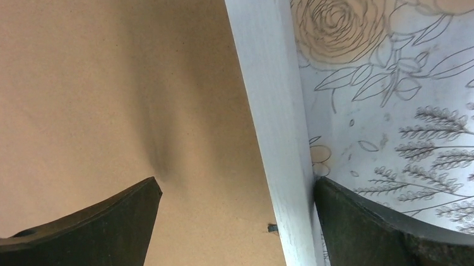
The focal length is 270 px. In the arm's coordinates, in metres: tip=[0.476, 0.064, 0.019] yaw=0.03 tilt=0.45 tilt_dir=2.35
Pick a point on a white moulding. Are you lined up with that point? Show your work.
White moulding: pixel (269, 113)
Where the gripper would land: (241, 171)
Offset right in the image ≈ 0.016 m
Offset up in the image ≈ 0.043 m
Image right, in the arm's axes = (cos(yaw), sin(yaw)) = (cos(0.03), sin(0.03)) = (1.000, 0.030)
Image up, in the arm's axes = (-sin(yaw), cos(yaw)) = (-0.030, 1.000)
Move = offset right × image right + offset up × image up = 0.016 × (1.000, 0.030) + 0.043 × (-0.030, 1.000) = (0.015, 0.043) m
Goal = tip + move = (0.476, 0.064) + (0.015, 0.043) = (0.491, 0.107) m
Length of the move = √(0.015² + 0.043²) = 0.046 m
Lined up (within 0.02 m)? 0.046 ≥ 0.02, so no
